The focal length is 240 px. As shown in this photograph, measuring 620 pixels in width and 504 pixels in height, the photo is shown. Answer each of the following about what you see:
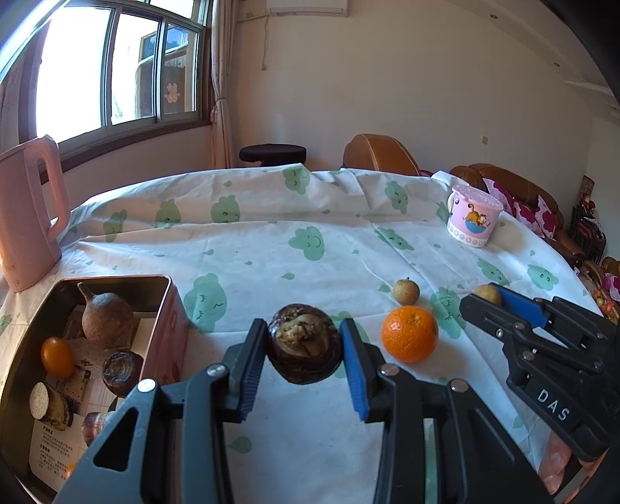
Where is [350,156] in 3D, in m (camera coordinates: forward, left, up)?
(1.680, -0.366, 0.846)

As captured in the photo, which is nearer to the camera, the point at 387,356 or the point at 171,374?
the point at 171,374

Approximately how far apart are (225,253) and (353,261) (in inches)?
5.87

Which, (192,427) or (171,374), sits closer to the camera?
(192,427)

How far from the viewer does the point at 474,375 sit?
0.475ft

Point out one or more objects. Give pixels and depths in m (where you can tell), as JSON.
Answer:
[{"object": "cloud-print cloth", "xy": [271, 248], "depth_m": 0.283}, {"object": "small orange fruit", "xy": [57, 357]}, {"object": "pink kettle", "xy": [29, 209]}, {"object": "brown pear-shaped fruit", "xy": [107, 314], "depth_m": 0.130}, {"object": "pink tin box", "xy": [171, 310], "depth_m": 0.146}, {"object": "pink lidded cartoon cup", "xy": [473, 217], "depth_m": 0.308}]

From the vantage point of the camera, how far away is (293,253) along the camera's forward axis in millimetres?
277

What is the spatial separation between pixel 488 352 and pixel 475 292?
0.308 ft

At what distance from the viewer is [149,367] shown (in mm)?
103

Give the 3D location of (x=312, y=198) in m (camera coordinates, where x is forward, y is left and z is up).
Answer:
(0.350, -0.014, 0.101)

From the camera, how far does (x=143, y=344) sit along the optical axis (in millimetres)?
156

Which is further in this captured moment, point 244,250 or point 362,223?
point 362,223

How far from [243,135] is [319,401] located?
2594mm

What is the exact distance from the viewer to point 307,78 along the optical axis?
1.801 metres

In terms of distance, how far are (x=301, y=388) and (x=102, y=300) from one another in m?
0.165

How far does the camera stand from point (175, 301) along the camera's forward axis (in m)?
0.156

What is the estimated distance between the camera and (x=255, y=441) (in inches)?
4.39

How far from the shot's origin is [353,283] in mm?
239
